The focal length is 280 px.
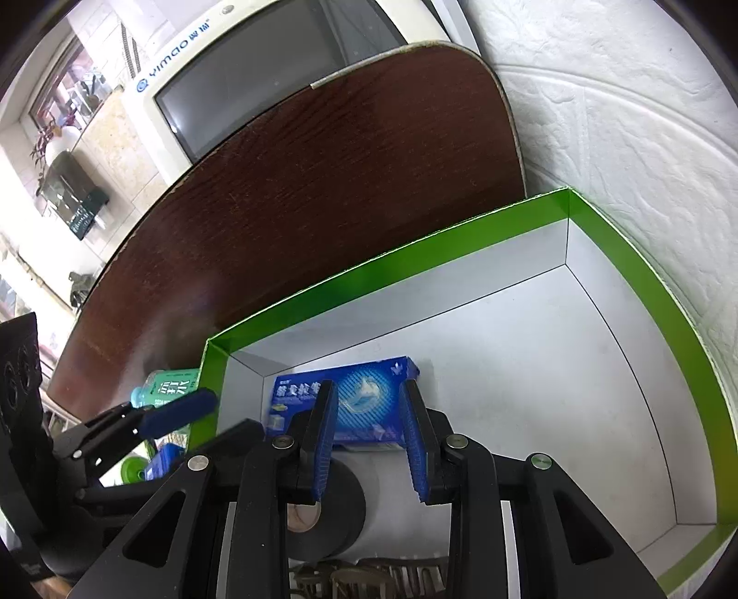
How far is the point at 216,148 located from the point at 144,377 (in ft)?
0.841

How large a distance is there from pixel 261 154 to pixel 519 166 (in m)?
0.140

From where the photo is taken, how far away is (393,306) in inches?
7.20

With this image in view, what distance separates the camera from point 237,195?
12.9 centimetres

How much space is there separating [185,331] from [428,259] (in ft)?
0.621

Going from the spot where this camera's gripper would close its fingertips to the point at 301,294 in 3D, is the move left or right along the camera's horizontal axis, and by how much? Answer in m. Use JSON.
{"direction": "left", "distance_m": 0.041}

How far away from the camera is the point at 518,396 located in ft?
0.459

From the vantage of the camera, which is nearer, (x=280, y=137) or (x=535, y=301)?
(x=280, y=137)

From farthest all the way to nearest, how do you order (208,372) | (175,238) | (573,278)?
1. (208,372)
2. (573,278)
3. (175,238)

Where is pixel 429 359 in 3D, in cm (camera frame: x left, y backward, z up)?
(-4.0, -17.9, -2.8)

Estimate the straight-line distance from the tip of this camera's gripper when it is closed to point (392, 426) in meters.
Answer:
0.032

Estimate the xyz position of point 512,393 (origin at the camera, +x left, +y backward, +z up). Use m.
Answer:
(-0.082, -0.143, -0.044)

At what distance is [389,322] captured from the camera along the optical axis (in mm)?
195

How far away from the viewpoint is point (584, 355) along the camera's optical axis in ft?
0.430

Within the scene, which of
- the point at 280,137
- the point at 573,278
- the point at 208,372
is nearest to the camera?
the point at 280,137

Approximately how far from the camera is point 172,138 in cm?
13.0

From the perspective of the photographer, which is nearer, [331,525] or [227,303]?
[331,525]

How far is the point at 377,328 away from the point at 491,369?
82 millimetres

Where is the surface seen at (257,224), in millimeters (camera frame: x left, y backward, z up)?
(60, -143, 50)

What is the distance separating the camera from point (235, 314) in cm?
18.8

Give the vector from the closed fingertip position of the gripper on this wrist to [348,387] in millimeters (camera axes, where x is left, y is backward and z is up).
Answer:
(13, -44, -8)

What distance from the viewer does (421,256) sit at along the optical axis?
0.155 meters

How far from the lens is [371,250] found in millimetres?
165

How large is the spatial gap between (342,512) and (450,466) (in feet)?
0.300

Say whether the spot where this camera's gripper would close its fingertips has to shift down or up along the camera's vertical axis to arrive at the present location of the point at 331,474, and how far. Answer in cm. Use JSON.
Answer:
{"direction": "down", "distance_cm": 5.3}

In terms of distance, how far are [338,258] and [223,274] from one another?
7.4cm
